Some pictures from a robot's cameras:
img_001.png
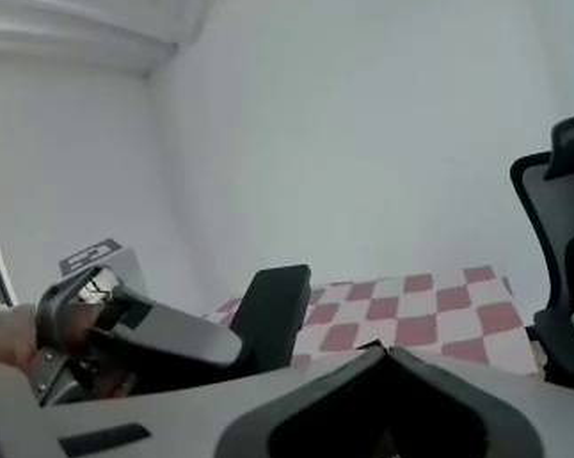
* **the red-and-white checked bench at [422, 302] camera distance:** 0.5 m
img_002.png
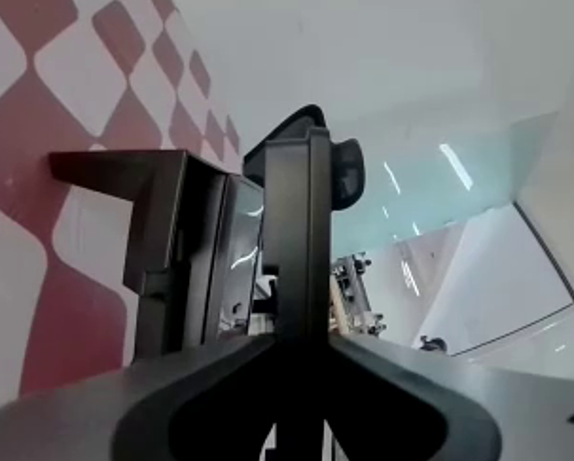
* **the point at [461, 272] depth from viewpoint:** 2.9 m
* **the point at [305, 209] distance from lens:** 0.1 m
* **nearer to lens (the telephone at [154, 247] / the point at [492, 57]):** the telephone at [154, 247]
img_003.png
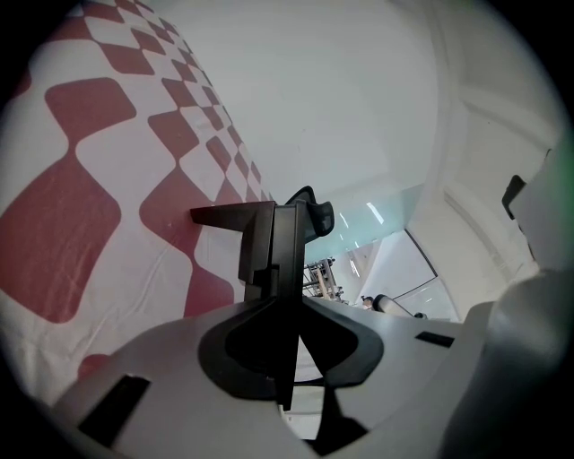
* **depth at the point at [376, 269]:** 2.8 m
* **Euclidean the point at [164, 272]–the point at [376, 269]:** 3.6 m
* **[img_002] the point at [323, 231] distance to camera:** 0.1 m
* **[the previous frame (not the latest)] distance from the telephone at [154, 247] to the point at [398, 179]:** 1.6 m
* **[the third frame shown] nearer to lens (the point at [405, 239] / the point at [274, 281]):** the point at [274, 281]
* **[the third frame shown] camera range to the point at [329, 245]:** 1.8 m
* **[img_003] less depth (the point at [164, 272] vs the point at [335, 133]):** the point at [164, 272]
